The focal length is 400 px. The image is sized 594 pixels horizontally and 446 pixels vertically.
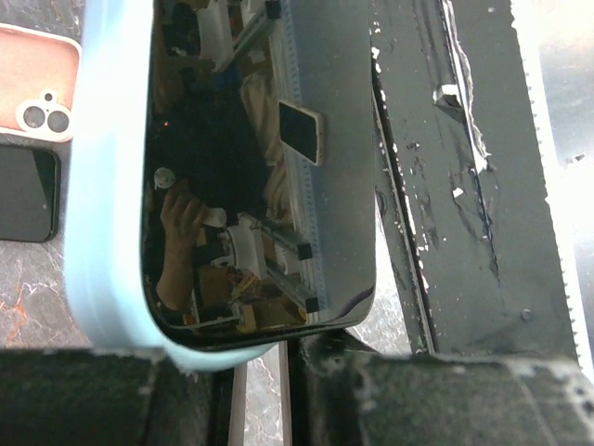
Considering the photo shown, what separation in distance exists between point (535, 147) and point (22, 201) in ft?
1.317

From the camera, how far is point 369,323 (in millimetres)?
336

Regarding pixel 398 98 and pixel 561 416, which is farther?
pixel 398 98

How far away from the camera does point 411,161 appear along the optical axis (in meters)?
0.325

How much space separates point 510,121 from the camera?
1.077 feet

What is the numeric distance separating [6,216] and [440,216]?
1.107 feet

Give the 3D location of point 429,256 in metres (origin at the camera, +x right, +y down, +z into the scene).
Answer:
(0.107, 0.028, 0.334)

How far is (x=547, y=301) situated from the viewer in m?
0.346

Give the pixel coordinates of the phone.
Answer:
(259,186)

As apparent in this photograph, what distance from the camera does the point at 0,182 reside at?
283 mm

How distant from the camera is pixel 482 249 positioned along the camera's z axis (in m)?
0.337

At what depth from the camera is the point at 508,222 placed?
336 mm

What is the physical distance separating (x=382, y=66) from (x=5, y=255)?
0.329 meters

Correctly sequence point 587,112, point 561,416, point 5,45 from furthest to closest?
1. point 587,112
2. point 5,45
3. point 561,416

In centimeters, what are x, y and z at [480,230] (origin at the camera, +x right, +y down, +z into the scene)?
(14.8, 0.6, 33.5)

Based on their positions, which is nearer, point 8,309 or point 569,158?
point 8,309

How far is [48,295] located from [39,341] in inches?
1.53

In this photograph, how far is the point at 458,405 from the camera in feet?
0.106
